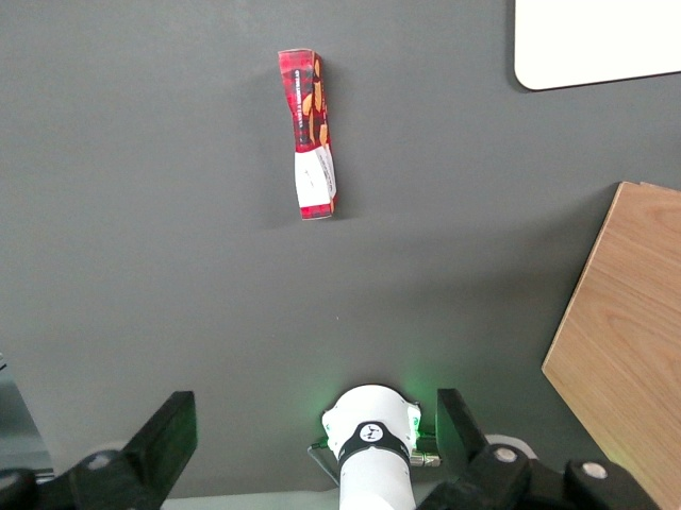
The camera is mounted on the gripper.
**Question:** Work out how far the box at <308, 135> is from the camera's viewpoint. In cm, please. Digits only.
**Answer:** 52

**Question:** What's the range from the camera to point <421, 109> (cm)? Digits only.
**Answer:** 61

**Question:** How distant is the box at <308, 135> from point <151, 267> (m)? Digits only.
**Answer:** 0.38

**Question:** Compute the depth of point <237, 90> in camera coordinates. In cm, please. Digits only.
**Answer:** 60

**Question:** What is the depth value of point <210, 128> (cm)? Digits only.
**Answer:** 62

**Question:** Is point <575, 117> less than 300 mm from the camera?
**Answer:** no

